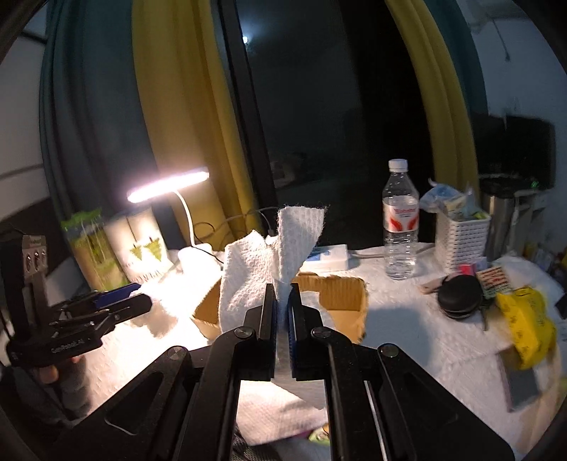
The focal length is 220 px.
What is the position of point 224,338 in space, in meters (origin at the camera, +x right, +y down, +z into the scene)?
(-0.021, 0.039, 0.072)

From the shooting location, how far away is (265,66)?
2.200ft

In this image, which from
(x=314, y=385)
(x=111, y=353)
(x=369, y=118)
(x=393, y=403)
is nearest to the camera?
(x=393, y=403)

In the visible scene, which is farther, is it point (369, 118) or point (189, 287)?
point (369, 118)

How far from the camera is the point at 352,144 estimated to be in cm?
79.0

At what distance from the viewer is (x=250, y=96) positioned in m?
0.710

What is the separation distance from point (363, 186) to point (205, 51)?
0.770 m

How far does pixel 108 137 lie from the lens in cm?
52.4

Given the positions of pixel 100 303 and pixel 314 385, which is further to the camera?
pixel 100 303

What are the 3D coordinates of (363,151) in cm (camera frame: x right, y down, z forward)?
(33.4, -32.5, 79.8)

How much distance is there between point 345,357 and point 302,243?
0.217ft

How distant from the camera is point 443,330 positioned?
0.237 metres

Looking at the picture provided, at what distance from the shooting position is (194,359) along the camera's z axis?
2.67 inches

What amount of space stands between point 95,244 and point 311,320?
0.595 metres

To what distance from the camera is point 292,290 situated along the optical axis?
0.364 ft

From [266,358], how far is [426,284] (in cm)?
37.9

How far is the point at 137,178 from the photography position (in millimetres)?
607

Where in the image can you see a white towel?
(269, 255)
